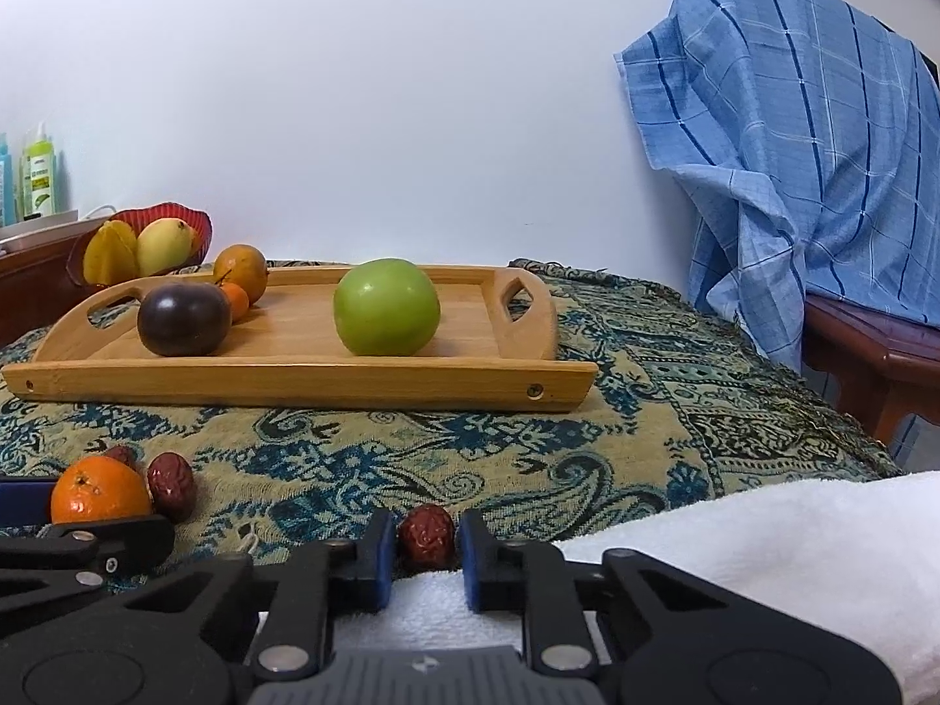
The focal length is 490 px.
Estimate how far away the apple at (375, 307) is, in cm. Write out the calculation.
Real size ~ 5.8 cm
Opposite edges: (333, 307), (439, 307)
Size in pixels = 439 - 333 = 106 px
Distance from the camera = focal length * real size / size in pixels = 490 * 5.8 / 106 = 26.8 cm
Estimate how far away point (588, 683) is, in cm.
5.0
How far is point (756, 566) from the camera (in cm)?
12.9
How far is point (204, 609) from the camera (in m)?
0.065
